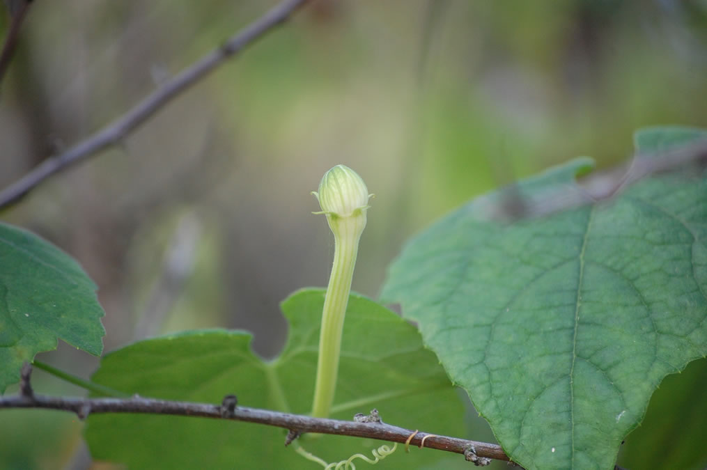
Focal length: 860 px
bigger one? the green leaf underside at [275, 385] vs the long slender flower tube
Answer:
The green leaf underside.
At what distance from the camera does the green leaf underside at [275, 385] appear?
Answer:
22.2 centimeters.
